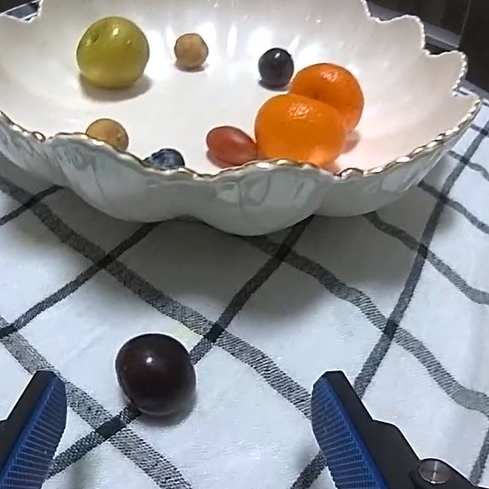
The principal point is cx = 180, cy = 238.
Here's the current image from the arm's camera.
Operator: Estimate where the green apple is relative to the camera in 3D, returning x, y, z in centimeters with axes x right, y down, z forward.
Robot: (-4.7, -12.6, 27.0)
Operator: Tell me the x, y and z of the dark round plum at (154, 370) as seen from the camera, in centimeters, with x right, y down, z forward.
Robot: (-1.1, 3.7, 14.3)
